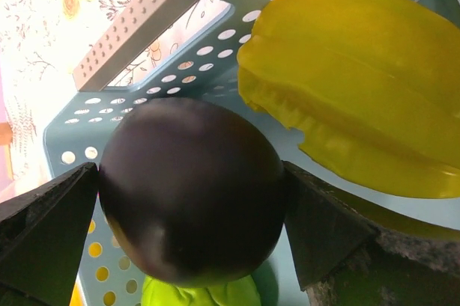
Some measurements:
How far ahead, along the approach direction, is the basket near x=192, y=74 from the gripper fingers? Use centimeters. Round it. 5 cm
Tell me the gap between the fingertips and the dark purple eggplant. Use centimeters. Round it. 5 cm
